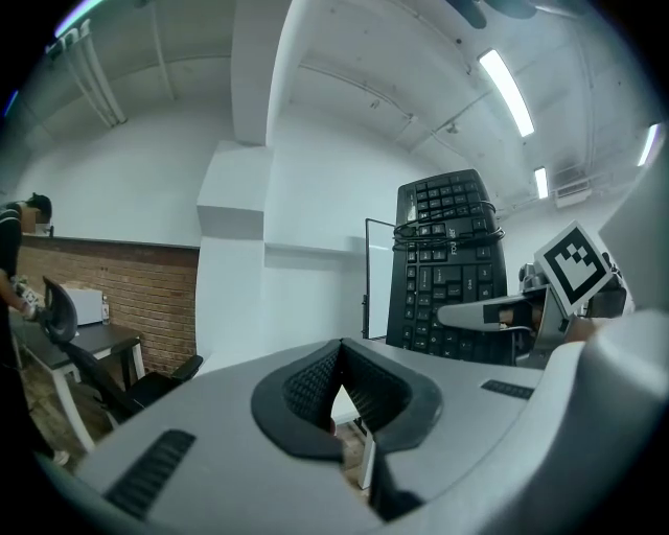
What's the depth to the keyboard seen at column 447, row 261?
18.6 cm

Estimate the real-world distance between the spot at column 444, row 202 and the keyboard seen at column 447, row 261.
9.9 cm

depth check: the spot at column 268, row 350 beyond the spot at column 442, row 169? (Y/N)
N

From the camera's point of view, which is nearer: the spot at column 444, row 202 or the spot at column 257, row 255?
the spot at column 444, row 202

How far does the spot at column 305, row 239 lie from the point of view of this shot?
111.9 cm

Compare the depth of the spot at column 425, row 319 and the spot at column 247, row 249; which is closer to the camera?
the spot at column 425, row 319

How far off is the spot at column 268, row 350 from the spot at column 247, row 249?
77.8 cm

